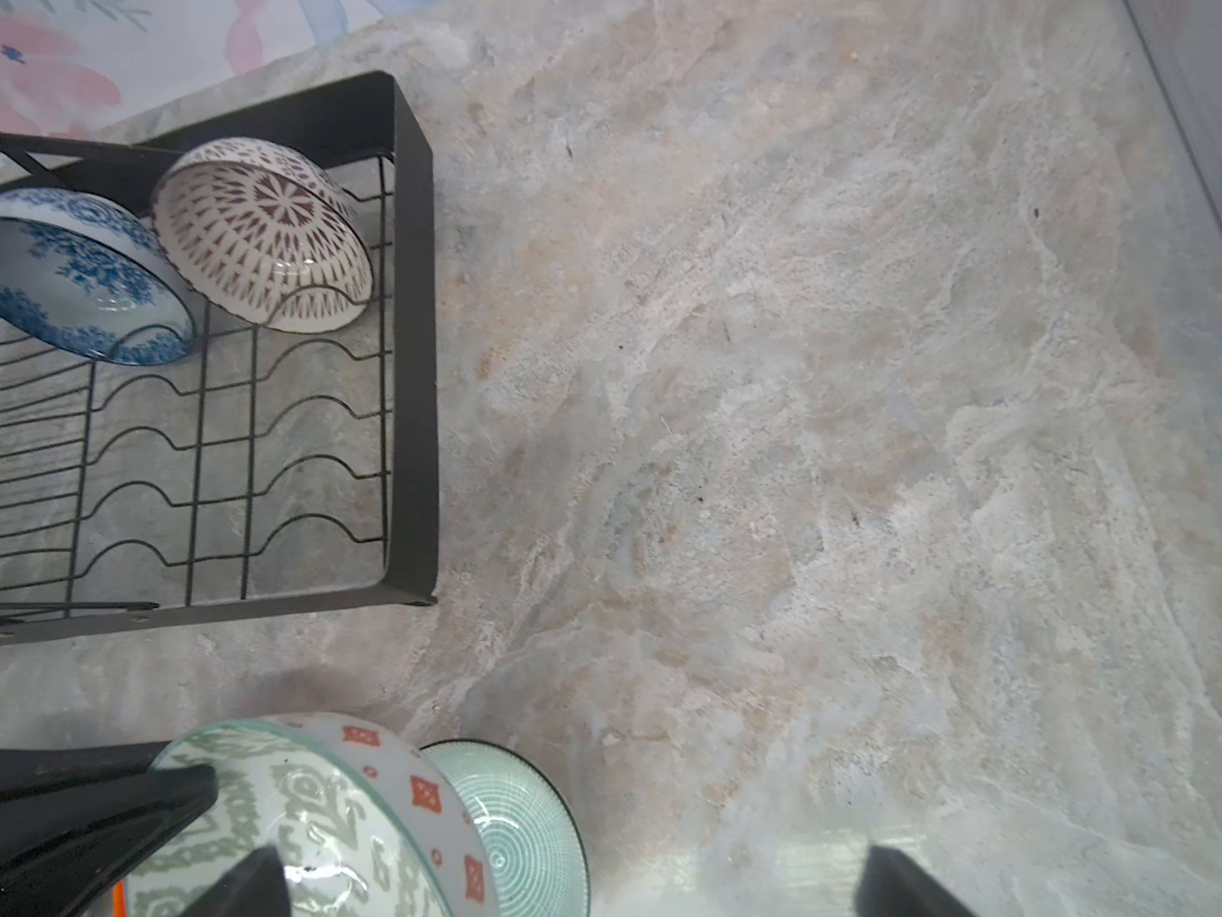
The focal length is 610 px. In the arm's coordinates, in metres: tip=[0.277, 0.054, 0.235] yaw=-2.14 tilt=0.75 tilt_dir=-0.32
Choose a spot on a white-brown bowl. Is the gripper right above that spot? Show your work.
White-brown bowl: pixel (262, 235)
Spot straight below the gripper: (667, 759)
Gap right in the image ≈ -0.234 m
Gap up in the image ≈ 0.290 m
Image right, in the arm's axes = (cos(yaw), sin(yaw)) = (cos(-2.14), sin(-2.14)) = (-0.539, -0.842)
Image up, in the arm's axes = (-sin(yaw), cos(yaw)) = (0.842, -0.539)
Move = gap right × image right + gap up × image up = -0.234 × (-0.539, -0.842) + 0.290 × (0.842, -0.539) = (0.370, 0.041) m
Target = tip + move = (0.277, 0.054) + (0.370, 0.041) = (0.647, 0.095) m
Length of the move = √(0.370² + 0.041²) = 0.372 m
Lined up (within 0.02 m)? 0.372 ≥ 0.02, so no
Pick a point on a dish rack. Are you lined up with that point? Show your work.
Dish rack: pixel (415, 330)
Spot straight below the gripper: (667, 759)
Gap right in the image ≈ -0.124 m
Gap up in the image ≈ 0.210 m
Image right, in the arm's axes = (cos(yaw), sin(yaw)) = (cos(-2.14), sin(-2.14)) = (-0.539, -0.842)
Image up, in the arm's axes = (-sin(yaw), cos(yaw)) = (0.842, -0.539)
Move = gap right × image right + gap up × image up = -0.124 × (-0.539, -0.842) + 0.210 × (0.842, -0.539) = (0.244, -0.009) m
Target = tip + move = (0.277, 0.054) + (0.244, -0.009) = (0.521, 0.045) m
Length of the move = √(0.244² + (-0.009)²) = 0.244 m
Lined up (within 0.02 m)? 0.244 ≥ 0.02, so no
